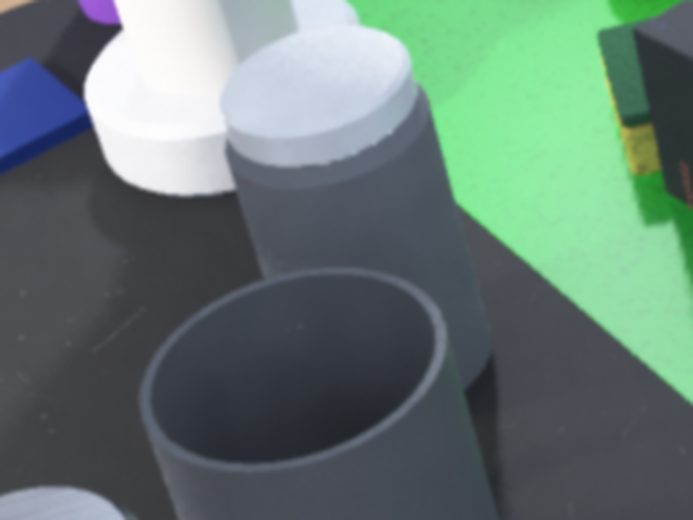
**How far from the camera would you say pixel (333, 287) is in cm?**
75.4

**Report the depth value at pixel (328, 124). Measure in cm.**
79.5

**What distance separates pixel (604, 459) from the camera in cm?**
82.7

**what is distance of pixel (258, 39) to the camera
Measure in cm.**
100.0

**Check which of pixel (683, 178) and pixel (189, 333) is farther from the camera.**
pixel (683, 178)

